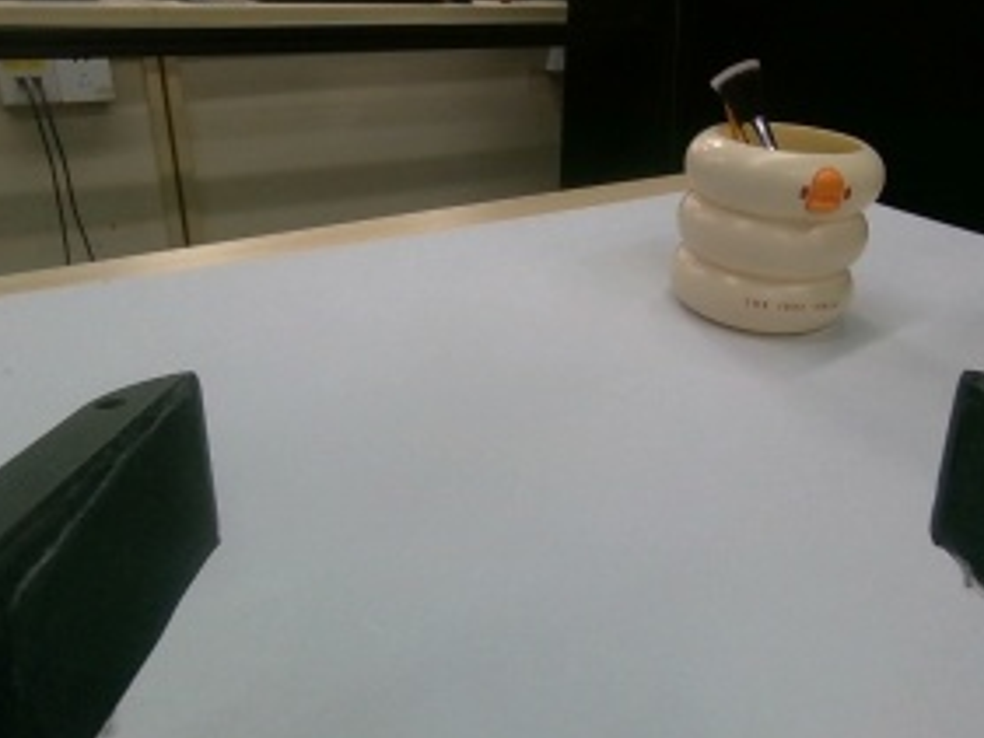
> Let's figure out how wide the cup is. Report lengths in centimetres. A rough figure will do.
10
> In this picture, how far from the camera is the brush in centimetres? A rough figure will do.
42
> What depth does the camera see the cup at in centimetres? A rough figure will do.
39
